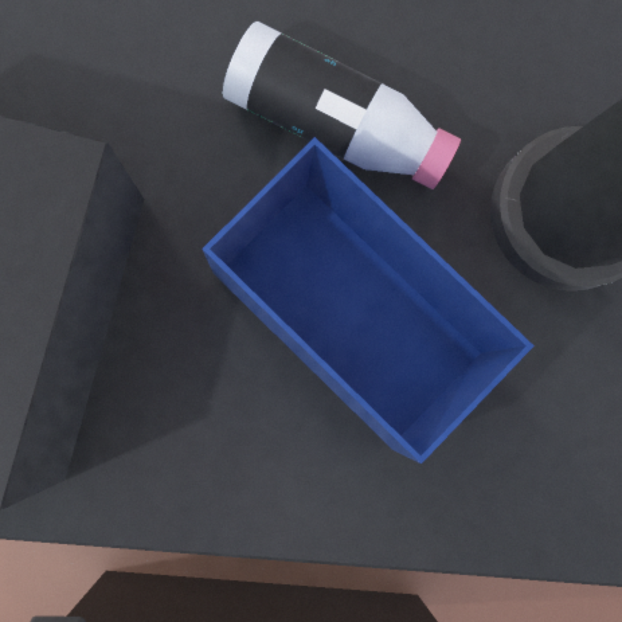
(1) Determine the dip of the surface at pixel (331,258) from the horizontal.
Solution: 0 deg
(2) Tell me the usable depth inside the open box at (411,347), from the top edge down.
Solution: 7.0 cm
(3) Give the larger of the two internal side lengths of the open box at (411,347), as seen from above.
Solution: 13.6 cm
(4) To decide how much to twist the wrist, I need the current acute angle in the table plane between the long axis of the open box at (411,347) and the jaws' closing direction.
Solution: 44 deg
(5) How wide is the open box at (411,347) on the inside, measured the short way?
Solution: 7.1 cm
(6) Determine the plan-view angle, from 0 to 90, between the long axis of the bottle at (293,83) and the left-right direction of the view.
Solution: 27 deg
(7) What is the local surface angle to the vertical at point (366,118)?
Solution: 74 deg
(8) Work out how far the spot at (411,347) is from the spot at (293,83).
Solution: 15.6 cm
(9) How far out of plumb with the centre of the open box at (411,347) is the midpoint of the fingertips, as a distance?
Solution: 8.7 cm
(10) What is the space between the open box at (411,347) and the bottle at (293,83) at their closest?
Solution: 1.5 cm
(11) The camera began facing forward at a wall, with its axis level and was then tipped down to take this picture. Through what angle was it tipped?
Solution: 83 deg
